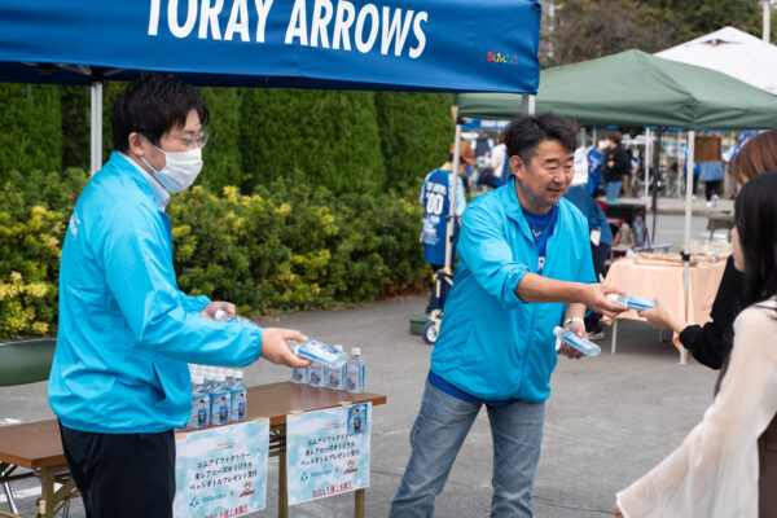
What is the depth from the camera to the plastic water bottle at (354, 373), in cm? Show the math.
Opposite edges: (355, 347), (355, 393)
Actual size across the view ≈ 20.8 cm
Apparent size = 393 - 347 = 46 px
Focal length ≈ 1010 px
Distance = focal length * actual size / apparent size = 1010 * 20.8 / 46 = 456.7 cm
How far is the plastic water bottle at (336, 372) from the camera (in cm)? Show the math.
Opposite edges: (337, 344), (335, 389)
Actual size across the view ≈ 20.4 cm
Apparent size = sqrt((337 - 335)^2 + (389 - 344)^2) = 45 px
Distance = focal length * actual size / apparent size = 1010 * 20.4 / 45 = 457.9 cm
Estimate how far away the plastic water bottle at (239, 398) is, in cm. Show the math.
Opposite edges: (238, 369), (238, 421)
Actual size across the view ≈ 20.4 cm
Apparent size = 421 - 369 = 52 px
Distance = focal length * actual size / apparent size = 1010 * 20.4 / 52 = 396.2 cm
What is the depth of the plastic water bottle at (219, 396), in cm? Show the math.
Opposite edges: (220, 367), (220, 424)
Actual size across the view ≈ 21.8 cm
Apparent size = 424 - 367 = 57 px
Distance = focal length * actual size / apparent size = 1010 * 21.8 / 57 = 386.3 cm
